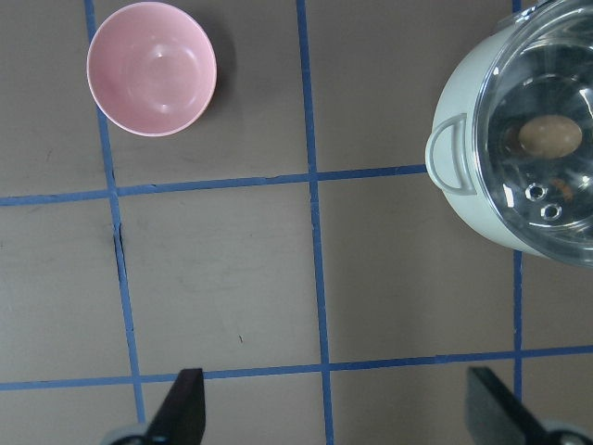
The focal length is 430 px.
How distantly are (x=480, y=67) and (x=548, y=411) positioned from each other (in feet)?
1.436

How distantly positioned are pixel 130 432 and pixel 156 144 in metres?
0.370

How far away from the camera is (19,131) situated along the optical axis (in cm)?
50.4

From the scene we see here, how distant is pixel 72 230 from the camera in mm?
519

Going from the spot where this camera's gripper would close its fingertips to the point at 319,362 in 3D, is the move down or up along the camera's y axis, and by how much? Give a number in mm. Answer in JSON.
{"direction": "down", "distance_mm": 117}

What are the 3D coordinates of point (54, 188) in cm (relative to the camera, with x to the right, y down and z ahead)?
(-29.5, -4.0, 51.3)

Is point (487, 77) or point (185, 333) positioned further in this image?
point (185, 333)

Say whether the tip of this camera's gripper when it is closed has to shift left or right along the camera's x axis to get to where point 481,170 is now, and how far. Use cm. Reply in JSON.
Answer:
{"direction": "right", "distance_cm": 14.5}

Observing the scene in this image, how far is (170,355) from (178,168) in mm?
235

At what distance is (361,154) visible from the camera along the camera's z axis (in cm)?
50.2

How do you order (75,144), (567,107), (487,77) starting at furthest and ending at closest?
(75,144) > (567,107) > (487,77)

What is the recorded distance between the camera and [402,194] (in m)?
0.508

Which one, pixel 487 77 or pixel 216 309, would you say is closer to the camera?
pixel 487 77

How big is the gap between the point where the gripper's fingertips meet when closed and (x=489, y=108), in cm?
30.3

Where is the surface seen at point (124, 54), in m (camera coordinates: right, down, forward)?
(-0.193, -0.184, 0.469)

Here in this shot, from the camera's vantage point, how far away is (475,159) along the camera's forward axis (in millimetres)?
373

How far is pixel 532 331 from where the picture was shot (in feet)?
1.731

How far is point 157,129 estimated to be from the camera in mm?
462

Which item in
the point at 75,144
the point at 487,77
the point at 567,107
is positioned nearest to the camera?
the point at 487,77

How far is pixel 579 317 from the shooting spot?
0.524 m

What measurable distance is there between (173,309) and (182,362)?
71 mm

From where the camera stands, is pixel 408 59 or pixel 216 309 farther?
pixel 216 309

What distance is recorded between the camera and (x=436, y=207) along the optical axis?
509 millimetres

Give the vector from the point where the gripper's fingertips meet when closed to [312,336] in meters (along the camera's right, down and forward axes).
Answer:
(0.003, 0.085, 0.373)

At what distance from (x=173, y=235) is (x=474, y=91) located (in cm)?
36.2

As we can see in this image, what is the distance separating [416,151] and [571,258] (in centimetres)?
19.5

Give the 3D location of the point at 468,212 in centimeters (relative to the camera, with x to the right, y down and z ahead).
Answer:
(17.3, -0.9, 44.1)
